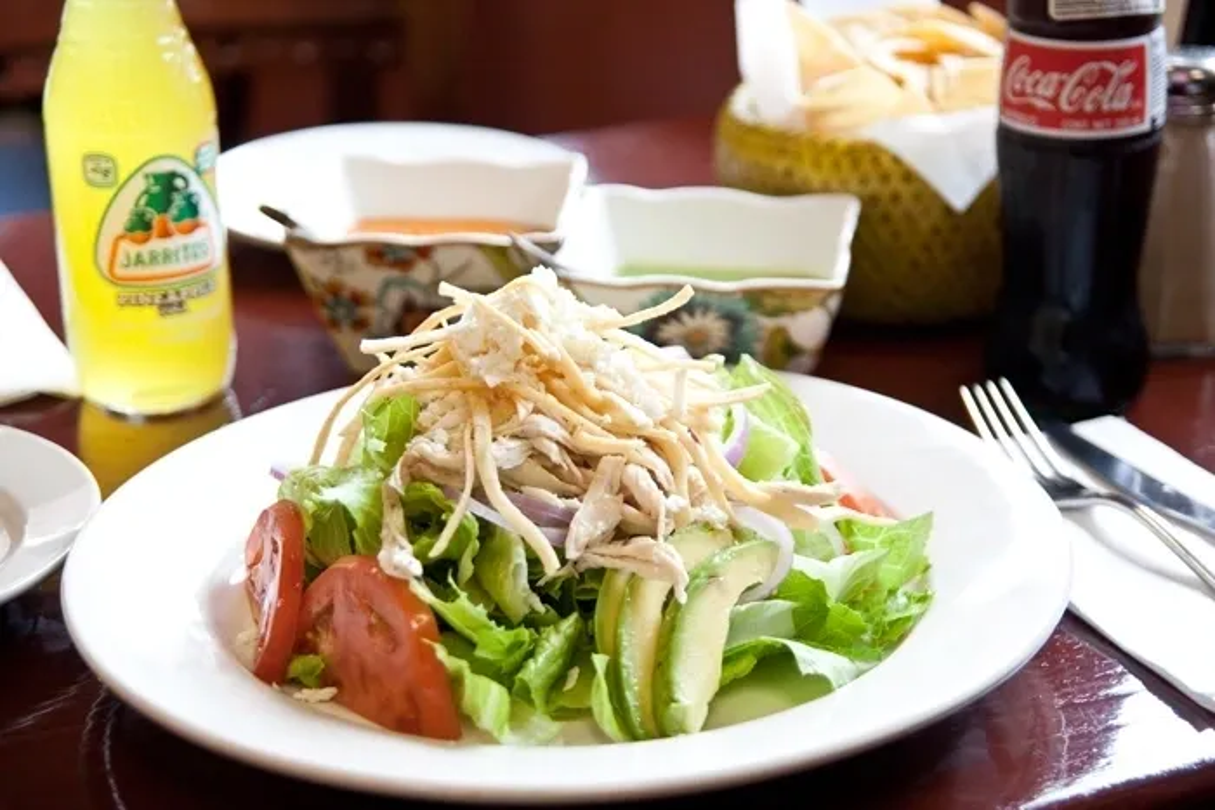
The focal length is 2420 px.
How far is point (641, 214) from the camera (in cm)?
100.6
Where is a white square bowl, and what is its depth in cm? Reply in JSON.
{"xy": [717, 240], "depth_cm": 99.8}
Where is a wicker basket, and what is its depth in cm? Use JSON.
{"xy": [891, 224], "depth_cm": 97.2}
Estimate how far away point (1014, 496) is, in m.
0.799
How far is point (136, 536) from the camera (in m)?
0.784
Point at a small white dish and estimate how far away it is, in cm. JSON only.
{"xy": [323, 160], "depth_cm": 110.0}
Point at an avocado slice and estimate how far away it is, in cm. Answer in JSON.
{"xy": [650, 628], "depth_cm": 72.8}
